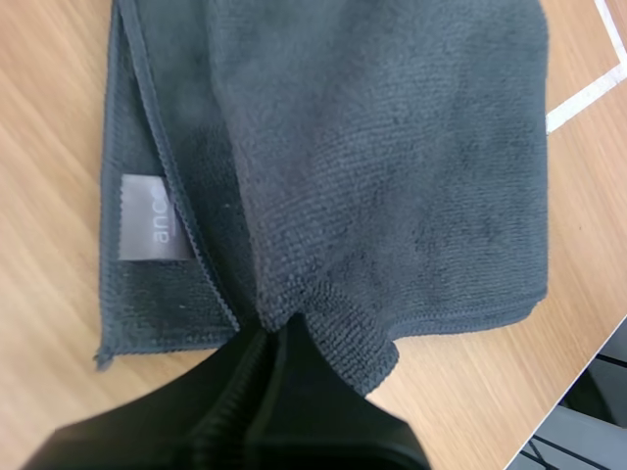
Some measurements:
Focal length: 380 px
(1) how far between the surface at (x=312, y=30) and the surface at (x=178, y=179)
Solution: Going straight from the surface at (x=312, y=30) to the surface at (x=178, y=179) covers 8 centimeters.
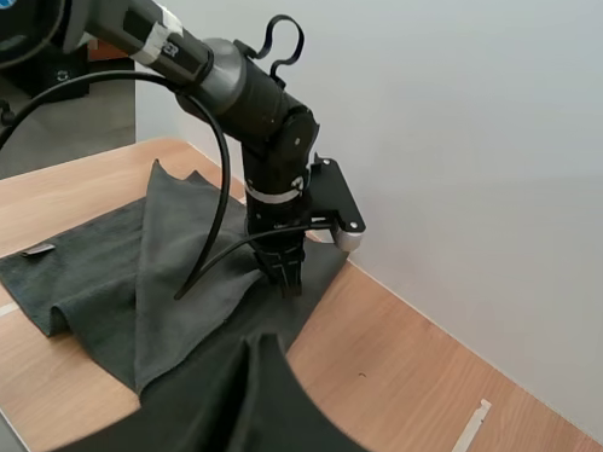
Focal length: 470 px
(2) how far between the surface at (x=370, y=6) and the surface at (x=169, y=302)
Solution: Going straight from the surface at (x=370, y=6) to the surface at (x=169, y=302) covers 41 centimeters.
